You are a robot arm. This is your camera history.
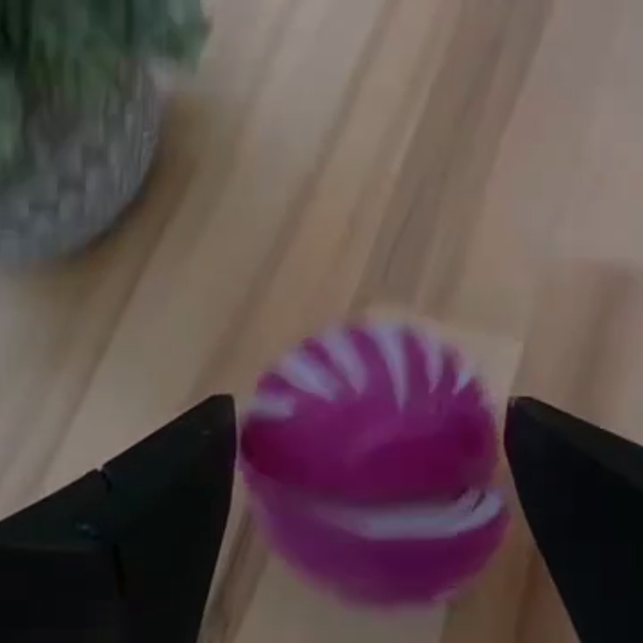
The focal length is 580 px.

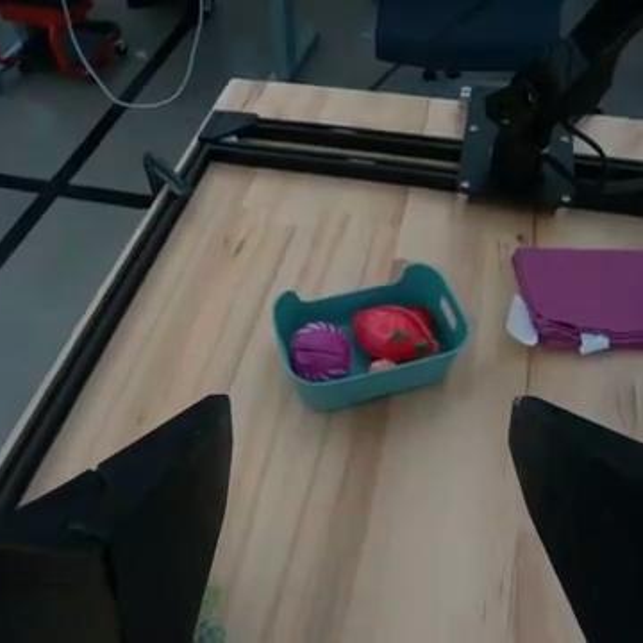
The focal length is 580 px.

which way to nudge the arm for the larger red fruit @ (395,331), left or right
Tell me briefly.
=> Right, no doubt.
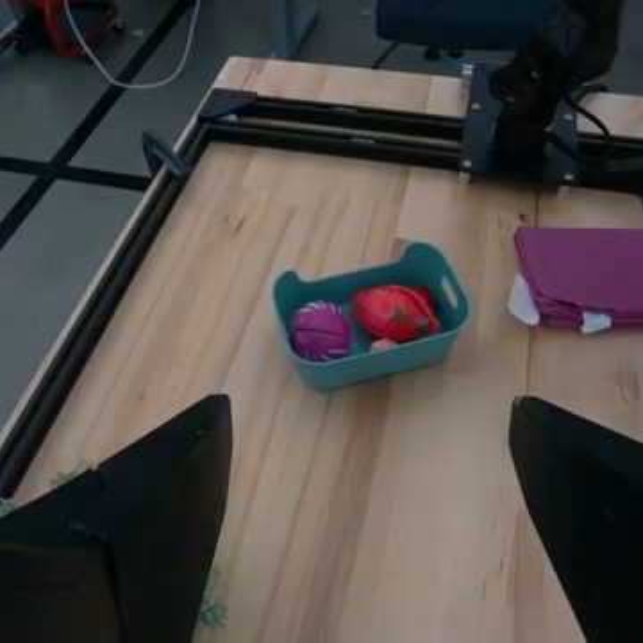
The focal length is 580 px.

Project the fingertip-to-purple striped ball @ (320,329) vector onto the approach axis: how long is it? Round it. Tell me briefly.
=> Approx. 35cm.
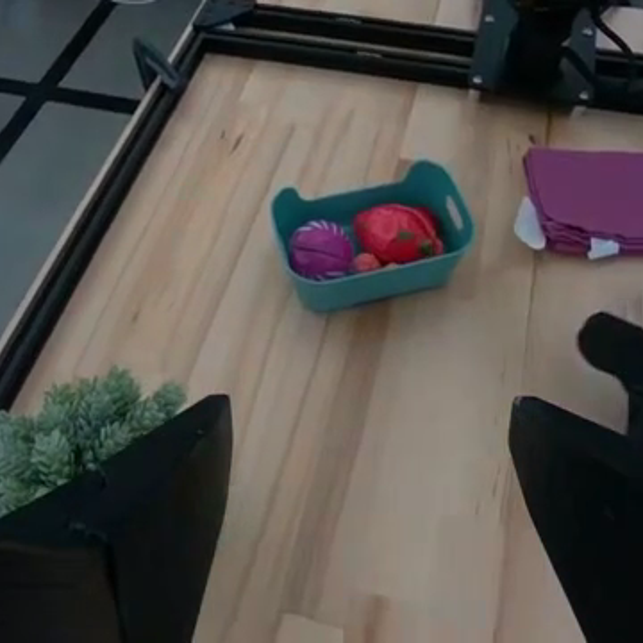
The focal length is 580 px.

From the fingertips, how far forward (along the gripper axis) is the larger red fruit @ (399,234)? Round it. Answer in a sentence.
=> I'd say 37cm.
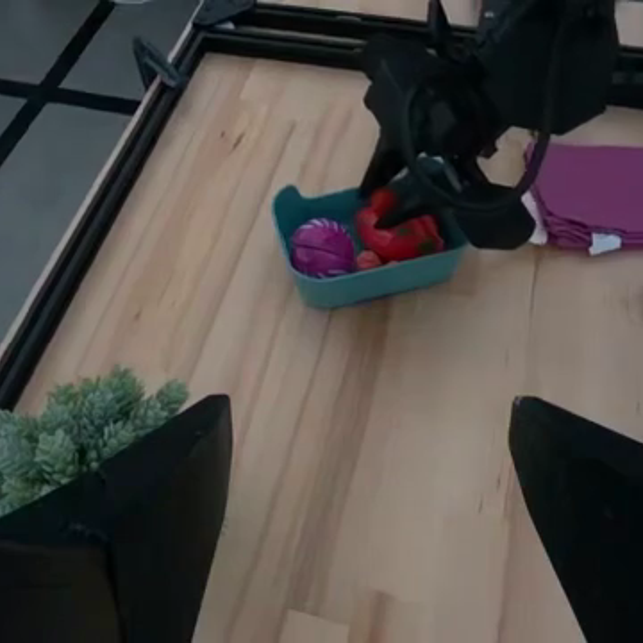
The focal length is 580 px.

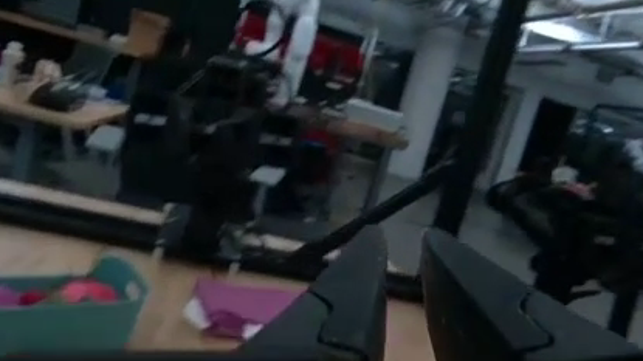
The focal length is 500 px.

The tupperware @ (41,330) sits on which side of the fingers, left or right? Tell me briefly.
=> Left.
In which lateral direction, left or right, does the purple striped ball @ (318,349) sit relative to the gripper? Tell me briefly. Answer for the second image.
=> My answer: left.
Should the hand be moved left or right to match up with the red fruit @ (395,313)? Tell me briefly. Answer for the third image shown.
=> Right!
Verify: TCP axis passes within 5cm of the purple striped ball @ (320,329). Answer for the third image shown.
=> no
